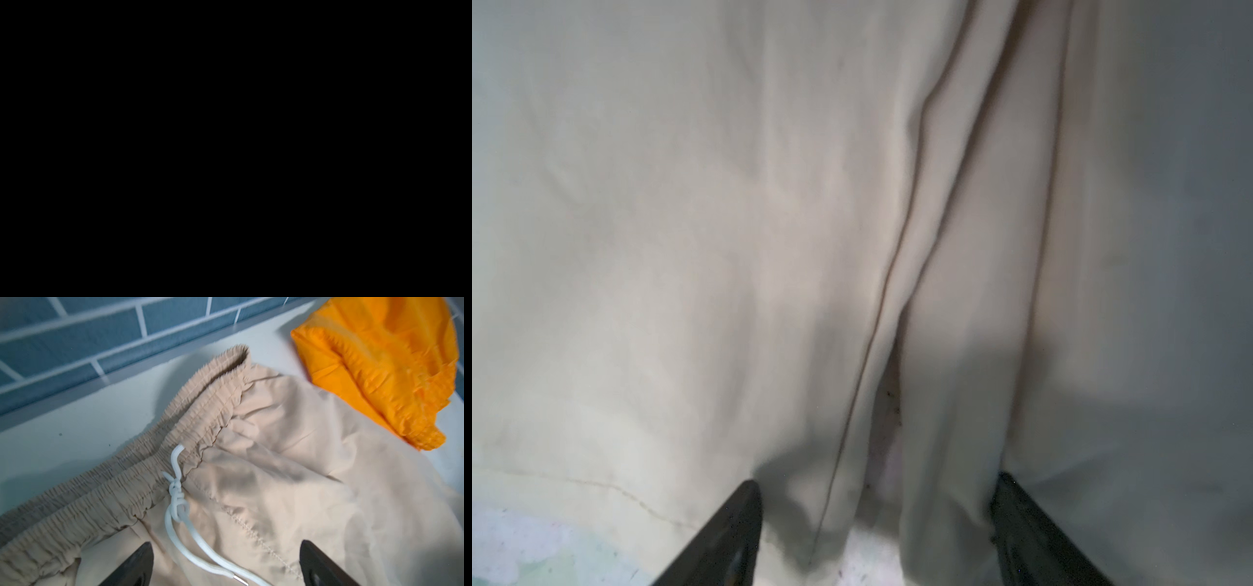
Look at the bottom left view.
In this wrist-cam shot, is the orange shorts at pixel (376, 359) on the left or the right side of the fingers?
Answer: Right.
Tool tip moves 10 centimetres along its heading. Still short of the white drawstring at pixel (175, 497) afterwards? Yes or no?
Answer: No.
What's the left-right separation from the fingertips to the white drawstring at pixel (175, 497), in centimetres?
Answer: 4.7 centimetres left.
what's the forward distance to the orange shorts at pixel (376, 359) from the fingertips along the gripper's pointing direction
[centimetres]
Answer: About 20.8 centimetres.
